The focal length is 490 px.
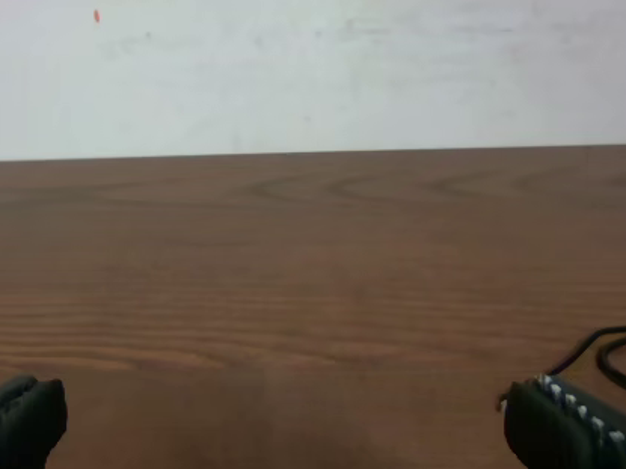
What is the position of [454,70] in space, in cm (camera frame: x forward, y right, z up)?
(57.4, 16.3, 19.1)

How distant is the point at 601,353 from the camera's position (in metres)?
0.327

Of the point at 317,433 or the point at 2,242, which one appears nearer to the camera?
the point at 317,433

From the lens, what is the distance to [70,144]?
1.960 feet

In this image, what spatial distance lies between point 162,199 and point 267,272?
7.06 inches

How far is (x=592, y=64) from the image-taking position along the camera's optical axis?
0.578m

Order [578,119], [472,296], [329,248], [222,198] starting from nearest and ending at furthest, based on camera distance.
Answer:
1. [472,296]
2. [329,248]
3. [222,198]
4. [578,119]

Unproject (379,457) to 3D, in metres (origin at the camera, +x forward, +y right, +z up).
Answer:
(0.266, 0.035, -0.121)

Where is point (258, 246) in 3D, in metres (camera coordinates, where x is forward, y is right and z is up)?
(0.440, -0.049, -0.011)

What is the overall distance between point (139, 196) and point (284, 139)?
190 mm

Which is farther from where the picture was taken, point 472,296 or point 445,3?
point 445,3

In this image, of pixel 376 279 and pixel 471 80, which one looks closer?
pixel 376 279

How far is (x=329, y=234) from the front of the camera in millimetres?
457

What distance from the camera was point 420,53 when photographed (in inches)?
22.11

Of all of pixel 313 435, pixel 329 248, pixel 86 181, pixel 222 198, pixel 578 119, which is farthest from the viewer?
pixel 578 119

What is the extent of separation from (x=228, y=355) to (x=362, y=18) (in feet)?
1.308

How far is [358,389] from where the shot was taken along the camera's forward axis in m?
0.305

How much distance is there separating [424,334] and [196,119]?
38.9cm

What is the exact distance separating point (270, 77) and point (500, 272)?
1.100ft

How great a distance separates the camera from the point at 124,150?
1.985ft

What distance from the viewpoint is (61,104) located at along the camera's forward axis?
57.3 cm

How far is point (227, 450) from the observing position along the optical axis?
26.9 centimetres

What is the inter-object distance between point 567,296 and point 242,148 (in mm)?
396
